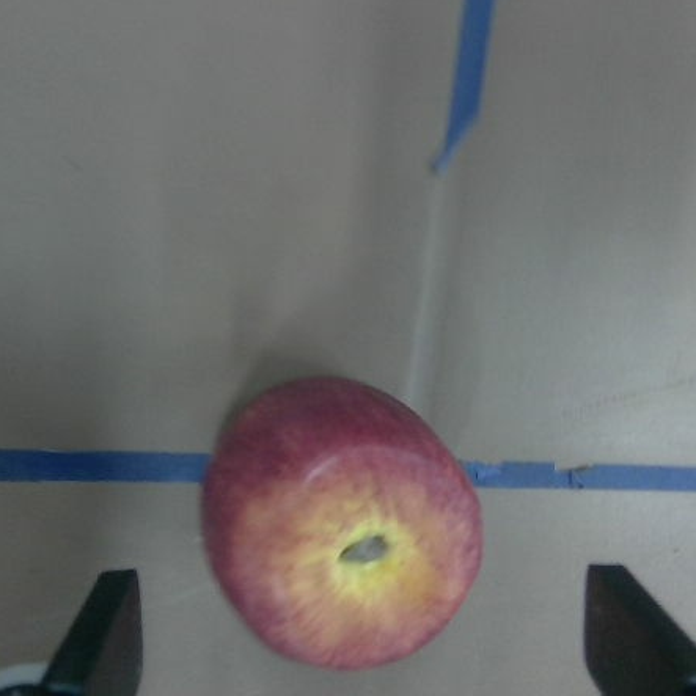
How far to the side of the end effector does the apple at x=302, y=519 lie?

left by 0.012 m

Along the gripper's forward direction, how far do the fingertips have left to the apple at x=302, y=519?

roughly 0.047 m

